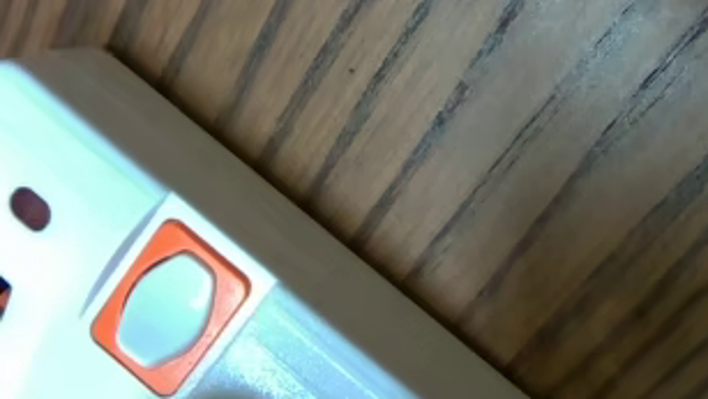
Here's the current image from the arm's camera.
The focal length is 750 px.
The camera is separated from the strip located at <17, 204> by 11 cm.
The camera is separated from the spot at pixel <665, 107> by 9 cm.
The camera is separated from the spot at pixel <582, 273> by 10 cm.
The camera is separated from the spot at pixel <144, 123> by 12 cm.
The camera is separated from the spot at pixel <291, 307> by 10 cm.
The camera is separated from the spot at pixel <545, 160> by 10 cm.
